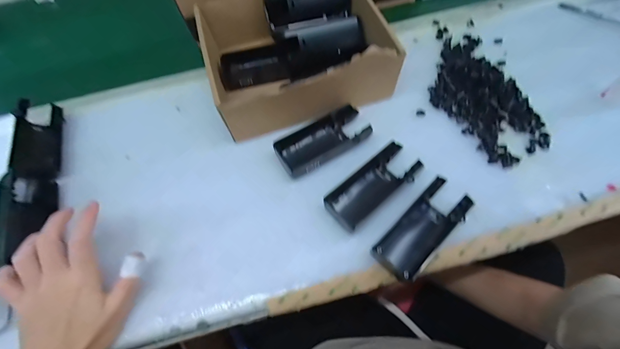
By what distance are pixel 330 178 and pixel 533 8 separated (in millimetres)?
412

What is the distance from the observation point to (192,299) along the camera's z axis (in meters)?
0.27

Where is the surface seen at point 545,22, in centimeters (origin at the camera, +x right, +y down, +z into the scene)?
(33.5, -21.5, 41.2)

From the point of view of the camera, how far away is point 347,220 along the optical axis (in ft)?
0.99

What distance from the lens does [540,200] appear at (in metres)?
0.30

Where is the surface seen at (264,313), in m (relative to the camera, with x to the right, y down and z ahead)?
(-0.043, 0.131, 0.274)

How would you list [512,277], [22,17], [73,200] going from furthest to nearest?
[22,17] → [512,277] → [73,200]

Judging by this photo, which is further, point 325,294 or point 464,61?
point 464,61

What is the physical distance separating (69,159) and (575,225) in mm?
563

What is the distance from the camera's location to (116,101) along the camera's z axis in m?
0.39

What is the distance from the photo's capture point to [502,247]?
0.939 ft

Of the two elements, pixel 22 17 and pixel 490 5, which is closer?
pixel 490 5

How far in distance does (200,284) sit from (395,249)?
0.19 meters

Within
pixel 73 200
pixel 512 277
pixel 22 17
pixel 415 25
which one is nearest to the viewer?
pixel 73 200

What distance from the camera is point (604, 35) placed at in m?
0.39

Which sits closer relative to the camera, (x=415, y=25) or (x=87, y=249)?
(x=87, y=249)

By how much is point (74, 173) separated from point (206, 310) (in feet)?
0.76

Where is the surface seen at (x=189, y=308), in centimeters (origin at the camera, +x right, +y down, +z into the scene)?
(-11.2, 12.5, 27.1)

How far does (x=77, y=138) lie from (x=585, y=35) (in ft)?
2.25

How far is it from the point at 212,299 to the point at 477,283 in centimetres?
33.9

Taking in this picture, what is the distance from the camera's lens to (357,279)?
0.919ft

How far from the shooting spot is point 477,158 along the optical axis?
32.5 cm

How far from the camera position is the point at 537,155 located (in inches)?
12.59
